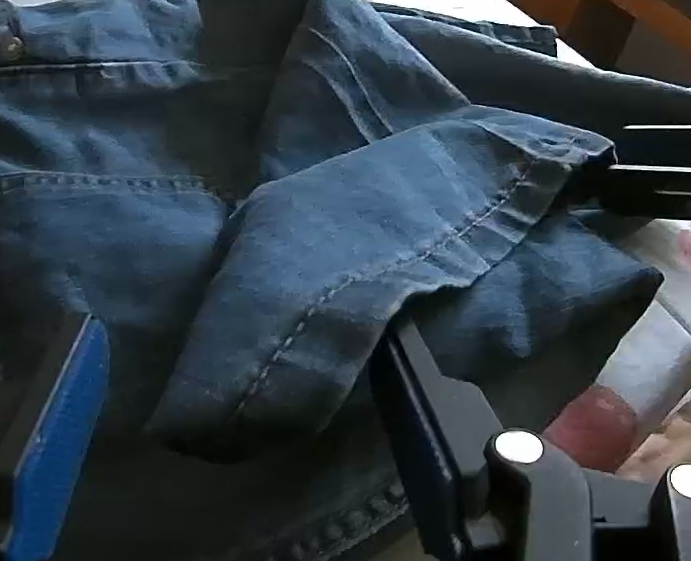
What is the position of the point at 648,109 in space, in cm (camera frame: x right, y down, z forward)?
(16.9, -8.4, 29.8)

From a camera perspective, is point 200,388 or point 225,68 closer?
point 200,388

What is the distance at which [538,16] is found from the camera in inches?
53.71

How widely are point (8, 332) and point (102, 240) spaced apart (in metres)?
0.04

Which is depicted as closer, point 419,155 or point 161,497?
point 161,497

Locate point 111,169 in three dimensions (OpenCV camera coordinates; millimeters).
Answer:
(-85, -39, 209)

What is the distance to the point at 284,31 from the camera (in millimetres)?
264

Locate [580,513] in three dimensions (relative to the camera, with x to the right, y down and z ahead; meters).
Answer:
(0.030, 0.030, 0.071)

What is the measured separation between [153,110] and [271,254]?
13.3 centimetres

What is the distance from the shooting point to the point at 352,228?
150 mm

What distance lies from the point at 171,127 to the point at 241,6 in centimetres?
8.6

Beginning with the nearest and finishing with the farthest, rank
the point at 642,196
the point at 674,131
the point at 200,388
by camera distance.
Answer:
1. the point at 200,388
2. the point at 642,196
3. the point at 674,131

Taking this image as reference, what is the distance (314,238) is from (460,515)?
0.08 metres

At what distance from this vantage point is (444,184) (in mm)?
182

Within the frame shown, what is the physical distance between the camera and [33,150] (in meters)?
0.20

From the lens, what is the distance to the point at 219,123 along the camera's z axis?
23.8cm

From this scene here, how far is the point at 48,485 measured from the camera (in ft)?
0.25

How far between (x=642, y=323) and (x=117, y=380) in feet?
0.71

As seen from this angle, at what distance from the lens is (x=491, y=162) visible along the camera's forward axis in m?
0.20

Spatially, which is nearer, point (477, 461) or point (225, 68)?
point (477, 461)

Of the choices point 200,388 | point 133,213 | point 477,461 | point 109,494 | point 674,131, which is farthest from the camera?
point 674,131

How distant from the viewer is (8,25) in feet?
0.62
